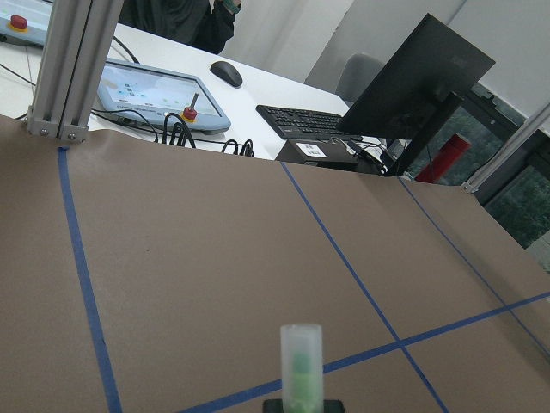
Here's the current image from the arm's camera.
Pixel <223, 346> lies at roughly 422 millimetres from the camera.
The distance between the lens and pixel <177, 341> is 401 millimetres.
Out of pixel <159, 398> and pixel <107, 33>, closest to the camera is pixel <159, 398>.
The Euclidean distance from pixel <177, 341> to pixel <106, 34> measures 347 millimetres.
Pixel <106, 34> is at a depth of 453 millimetres.
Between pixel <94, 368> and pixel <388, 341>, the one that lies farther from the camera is pixel <388, 341>.
